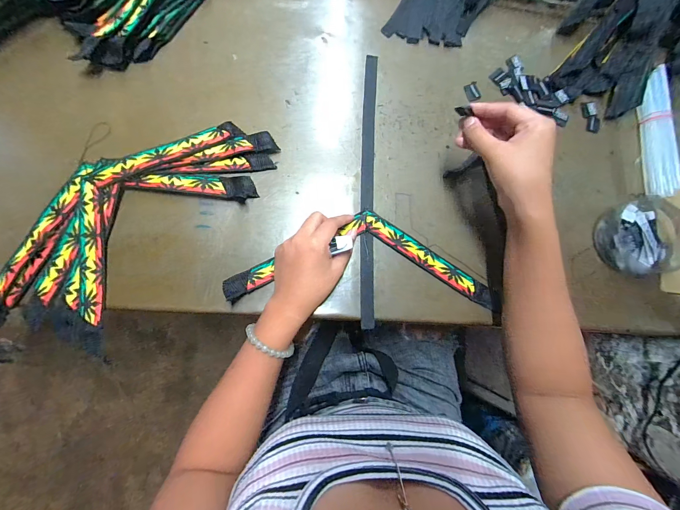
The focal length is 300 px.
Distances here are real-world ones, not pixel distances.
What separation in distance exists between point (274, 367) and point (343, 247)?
15.7 cm

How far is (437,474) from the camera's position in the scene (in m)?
0.233

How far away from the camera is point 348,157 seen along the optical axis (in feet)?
1.328

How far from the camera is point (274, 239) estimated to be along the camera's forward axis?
1.258 feet

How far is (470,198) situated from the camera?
40.5 cm

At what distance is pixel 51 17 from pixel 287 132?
334 mm

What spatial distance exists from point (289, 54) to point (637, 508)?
0.577 m

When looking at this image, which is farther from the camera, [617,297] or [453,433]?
[617,297]

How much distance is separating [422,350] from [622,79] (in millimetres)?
498

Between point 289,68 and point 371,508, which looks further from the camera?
point 289,68

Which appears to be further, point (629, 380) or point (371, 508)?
point (629, 380)

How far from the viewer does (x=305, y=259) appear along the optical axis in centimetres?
32.7

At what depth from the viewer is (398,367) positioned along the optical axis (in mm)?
480

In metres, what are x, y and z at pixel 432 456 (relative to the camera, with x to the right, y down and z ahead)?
(0.077, 0.167, 0.251)

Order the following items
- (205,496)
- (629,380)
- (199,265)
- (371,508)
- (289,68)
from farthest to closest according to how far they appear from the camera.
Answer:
(629,380) → (289,68) → (199,265) → (205,496) → (371,508)

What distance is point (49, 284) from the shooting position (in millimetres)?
351

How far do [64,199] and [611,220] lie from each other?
688 mm

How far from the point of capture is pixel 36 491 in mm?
948

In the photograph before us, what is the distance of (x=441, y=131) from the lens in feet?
1.373

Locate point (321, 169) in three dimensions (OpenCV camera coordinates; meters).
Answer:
(-0.024, -0.115, 0.402)

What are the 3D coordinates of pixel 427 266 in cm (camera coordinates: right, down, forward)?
(11.2, 1.5, 38.6)

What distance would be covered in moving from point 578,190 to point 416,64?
0.953ft

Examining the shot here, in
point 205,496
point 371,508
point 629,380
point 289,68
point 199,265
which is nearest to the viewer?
point 371,508
